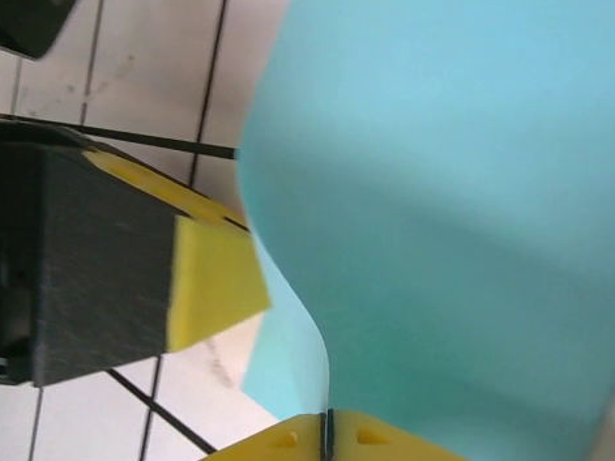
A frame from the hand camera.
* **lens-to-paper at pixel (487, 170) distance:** 0.12 meters
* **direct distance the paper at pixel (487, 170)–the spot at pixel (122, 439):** 0.18 meters
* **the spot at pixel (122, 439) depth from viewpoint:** 0.21 meters
